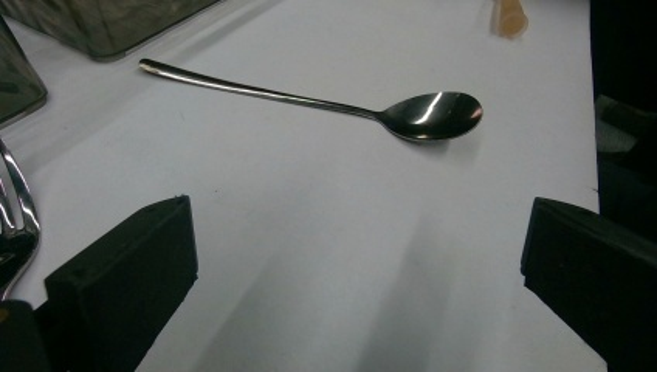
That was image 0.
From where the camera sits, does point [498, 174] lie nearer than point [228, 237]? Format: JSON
{"estimate": false}
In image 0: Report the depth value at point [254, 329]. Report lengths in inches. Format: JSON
{"estimate_in": 4.5}
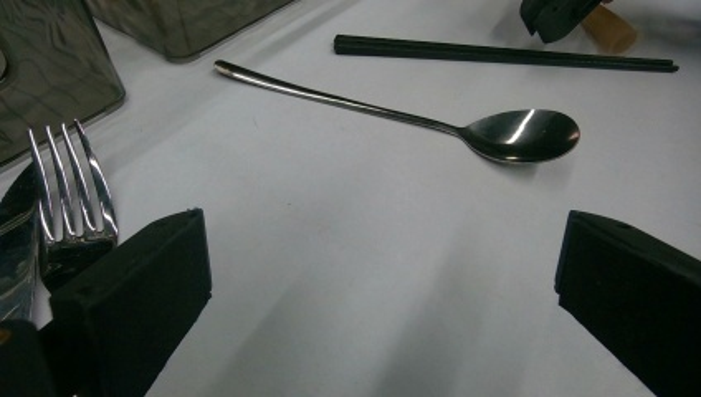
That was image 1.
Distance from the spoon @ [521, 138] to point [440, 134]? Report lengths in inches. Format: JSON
{"estimate_in": 1.5}
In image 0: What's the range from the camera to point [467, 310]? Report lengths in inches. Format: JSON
{"estimate_in": 5.1}
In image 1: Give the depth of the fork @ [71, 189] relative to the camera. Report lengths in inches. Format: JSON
{"estimate_in": 5.5}
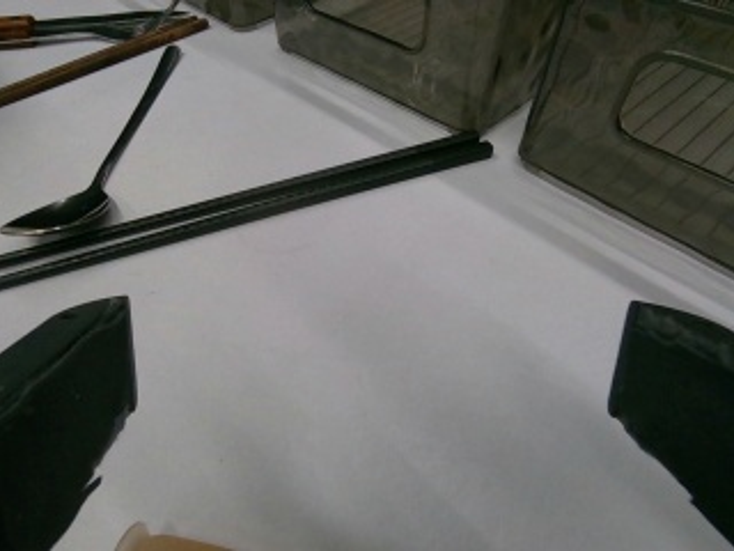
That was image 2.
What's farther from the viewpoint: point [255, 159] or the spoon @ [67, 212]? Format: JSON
{"estimate": "point [255, 159]"}
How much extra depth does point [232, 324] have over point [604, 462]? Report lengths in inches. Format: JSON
{"estimate_in": 1.1}
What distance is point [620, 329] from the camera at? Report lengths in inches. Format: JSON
{"estimate_in": 6.8}
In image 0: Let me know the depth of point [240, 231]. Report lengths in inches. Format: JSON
{"estimate_in": 5.3}
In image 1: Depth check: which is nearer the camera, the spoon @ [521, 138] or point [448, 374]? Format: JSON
{"estimate": "point [448, 374]"}
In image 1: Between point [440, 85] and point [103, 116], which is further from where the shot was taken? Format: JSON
{"estimate": "point [440, 85]"}
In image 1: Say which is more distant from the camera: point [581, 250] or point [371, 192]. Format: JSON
{"estimate": "point [371, 192]"}
